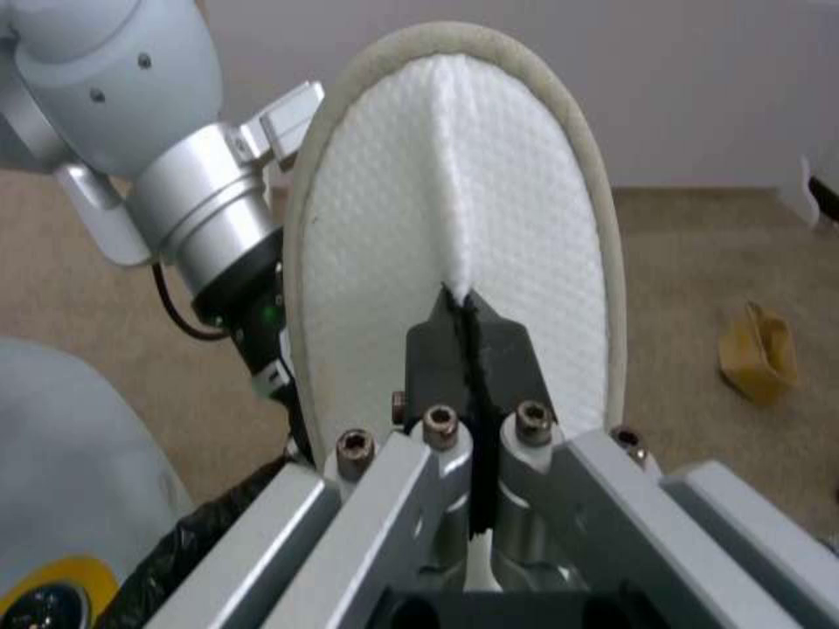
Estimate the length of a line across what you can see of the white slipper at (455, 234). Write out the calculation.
Real span: about 11.5 cm
Opposite edges: (284, 254), (614, 217)
Span in pixels = sqrt((614 - 284)^2 + (254 - 217)^2) = 332 px
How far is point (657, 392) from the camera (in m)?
0.826
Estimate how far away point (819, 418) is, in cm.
84.3
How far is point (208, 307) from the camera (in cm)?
26.7
